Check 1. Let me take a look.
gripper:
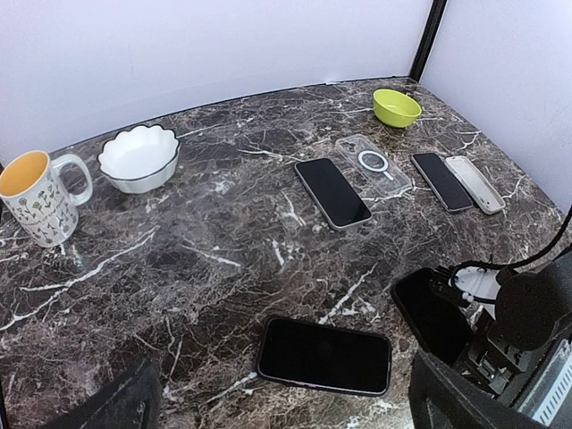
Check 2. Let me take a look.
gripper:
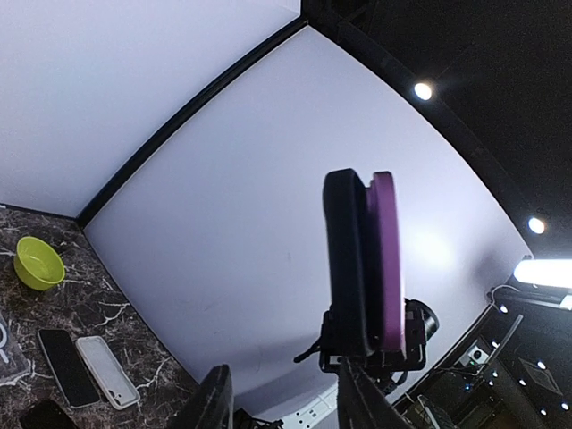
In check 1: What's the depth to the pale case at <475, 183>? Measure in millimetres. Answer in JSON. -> {"estimate_mm": 535}
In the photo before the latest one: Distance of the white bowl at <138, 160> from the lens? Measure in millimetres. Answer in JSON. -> {"estimate_mm": 473}
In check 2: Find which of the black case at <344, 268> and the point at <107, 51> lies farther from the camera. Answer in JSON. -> {"estimate": "point at <107, 51>"}
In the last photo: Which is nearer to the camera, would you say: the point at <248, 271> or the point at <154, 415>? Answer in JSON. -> {"estimate": "point at <154, 415>"}
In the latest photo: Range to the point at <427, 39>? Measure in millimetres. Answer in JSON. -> {"estimate_mm": 2076}
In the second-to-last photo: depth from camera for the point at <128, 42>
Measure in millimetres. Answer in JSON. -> {"estimate_mm": 462}
